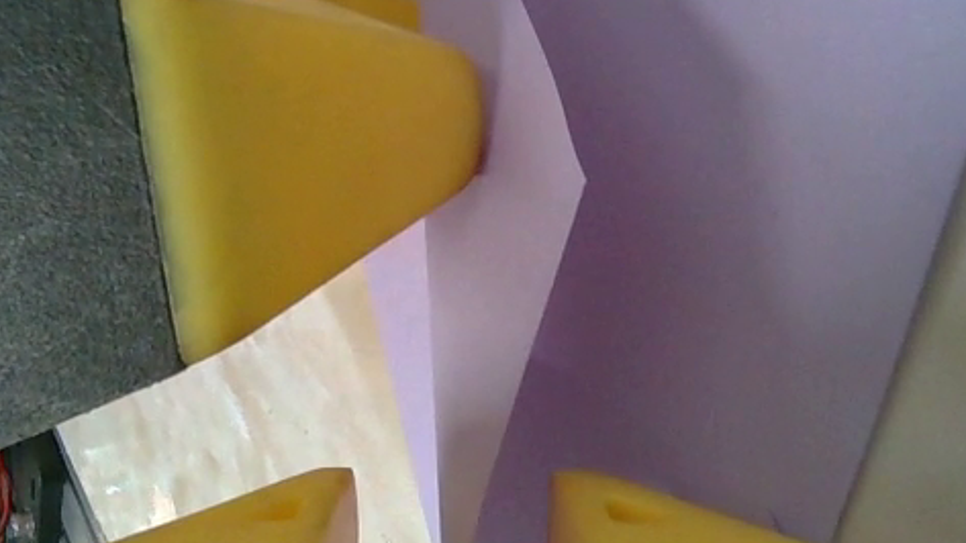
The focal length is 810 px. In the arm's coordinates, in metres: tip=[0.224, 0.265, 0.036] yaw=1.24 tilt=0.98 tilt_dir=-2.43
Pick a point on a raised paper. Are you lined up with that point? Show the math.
Raised paper: at (777, 15)
Where the gripper would land if it went straight down: (603, 464)
Gap right in the image ≈ 0.026 m
Gap up in the image ≈ 0.057 m
Image right, in the arm's axes = (cos(yaw), sin(yaw)) = (cos(1.24), sin(1.24)) = (0.325, 0.946)
Image up, in the arm's axes = (-sin(yaw), cos(yaw)) = (-0.946, 0.325)
Move = gap right × image right + gap up × image up = 0.026 × (0.325, 0.946) + 0.057 × (-0.946, 0.325) = (-0.045, 0.043) m
Goal = tip + move = (0.224, 0.265) + (-0.045, 0.043) = (0.179, 0.308) m
Distance to move = √((-0.045)² + 0.043²) = 0.062 m
Lined up (within 0.02 m)? 0.062 ≥ 0.02, so no
